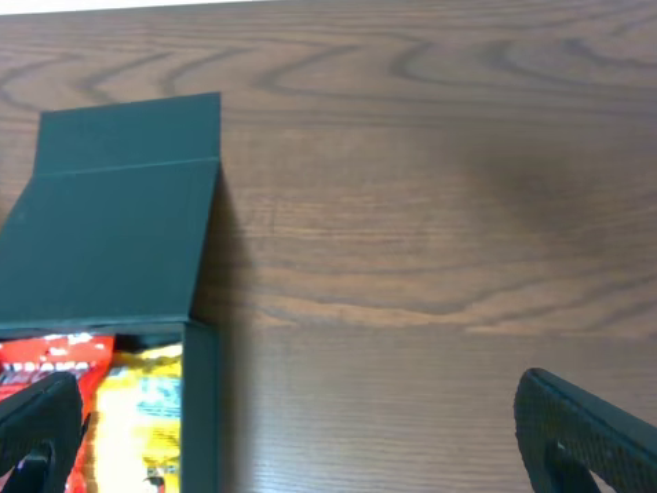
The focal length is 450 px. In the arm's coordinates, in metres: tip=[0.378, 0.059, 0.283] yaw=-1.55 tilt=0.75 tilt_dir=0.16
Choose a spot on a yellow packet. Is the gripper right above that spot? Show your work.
Yellow packet: at (135, 416)
Going straight down, the gripper lands at: (337, 391)
Gap right in the picture ≈ -0.153 m
Gap up in the picture ≈ -0.020 m
Picture right, in the arm's axes = (cos(yaw), sin(yaw)) = (cos(-1.55), sin(-1.55)) = (0.021, -1.000)
Picture up, in the arm's axes = (-sin(yaw), cos(yaw)) = (1.000, 0.021)
Move = gap right * picture right + gap up * picture up = -0.153 * (0.021, -1.000) + (-0.020) * (1.000, 0.021) = (-0.023, 0.153) m
Goal = tip + move = (0.378, 0.059) + (-0.023, 0.153) = (0.355, 0.212) m
Length of the move = sqrt((-0.023)^2 + 0.153^2) = 0.155 m
Lined up (within 0.02 m)? 0.155 >= 0.02, so no
